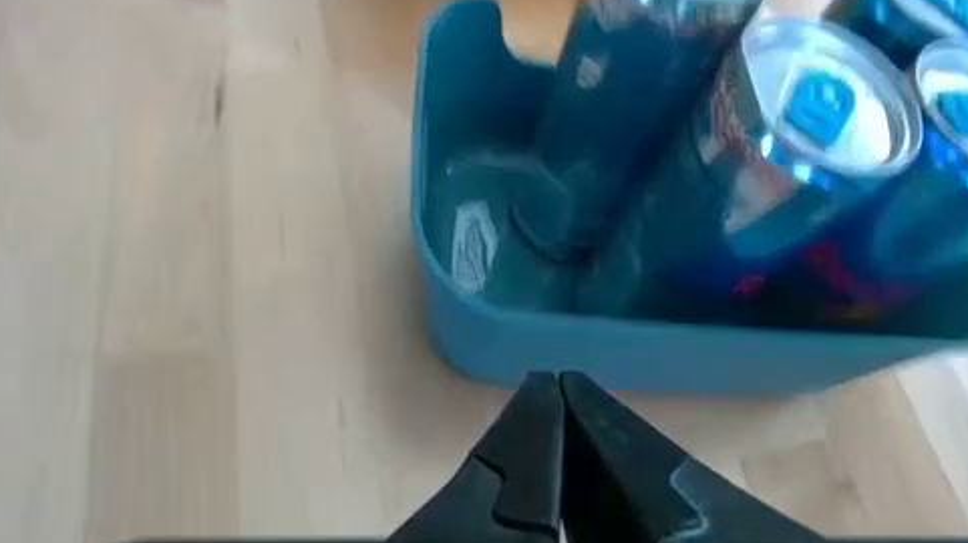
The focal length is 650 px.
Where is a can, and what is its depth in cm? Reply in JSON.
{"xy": [799, 137], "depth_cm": 15.6}
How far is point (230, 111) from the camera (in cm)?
29.8
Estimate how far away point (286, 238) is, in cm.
27.1
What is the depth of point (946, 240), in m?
0.182
